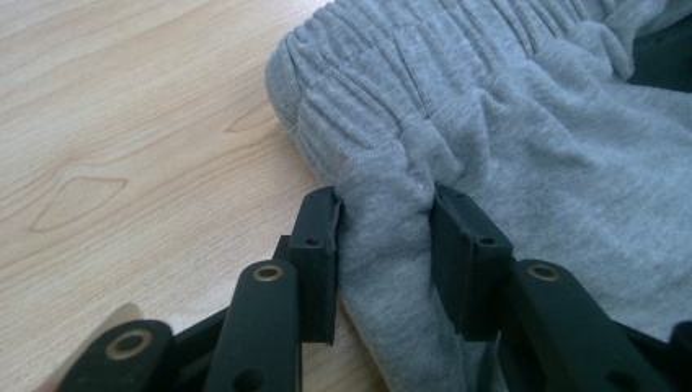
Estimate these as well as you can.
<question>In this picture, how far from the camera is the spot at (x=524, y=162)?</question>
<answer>Approx. 10.1cm</answer>
